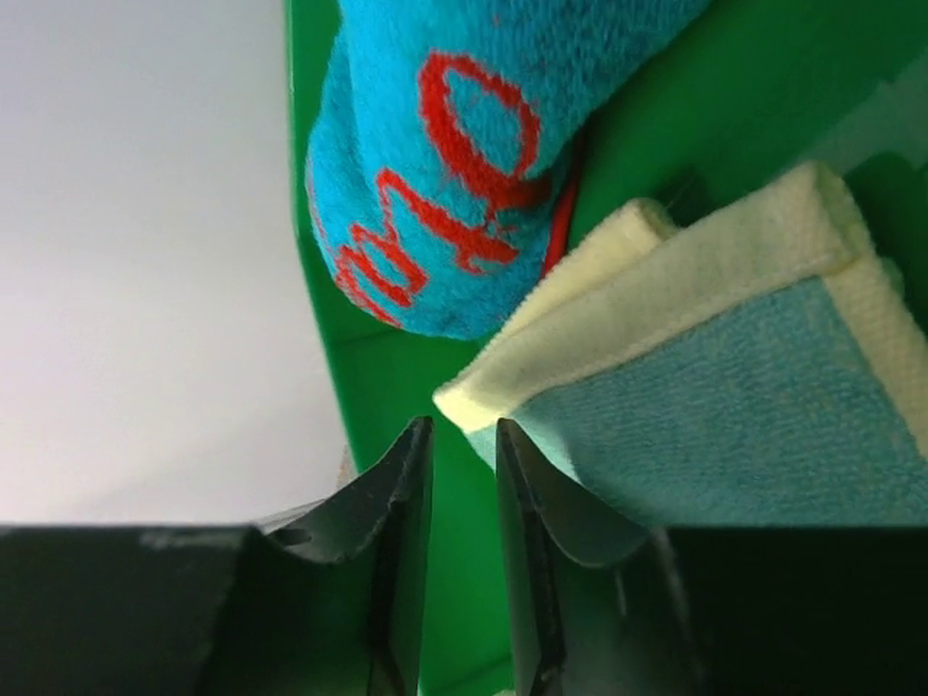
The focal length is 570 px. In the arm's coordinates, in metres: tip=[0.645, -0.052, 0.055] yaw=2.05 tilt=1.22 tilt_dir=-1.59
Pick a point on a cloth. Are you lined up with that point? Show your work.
Cloth: at (456, 108)
Where the gripper would land if it went straight down: (492, 421)
Error right in the image: about 0.028 m (measured parallel to the ground, though from here the point appears left of the landing spot)
Error up in the image: about 0.077 m
Image right, in the arm's axes = (cos(yaw), sin(yaw)) = (cos(2.05), sin(2.05)) = (-0.461, 0.887)
Image up, in the arm's axes = (-sin(yaw), cos(yaw)) = (-0.887, -0.461)
Move = error right * image right + error up * image up = 0.028 * (-0.461, 0.887) + 0.077 * (-0.887, -0.461) = (-0.081, -0.011) m
New position = tip + move = (0.645, -0.052) + (-0.081, -0.011) = (0.564, -0.063) m
Length of the move = sqrt((-0.081)^2 + (-0.011)^2) = 0.082 m
Lined up (within 0.02 m)? 0.082 >= 0.02, so no
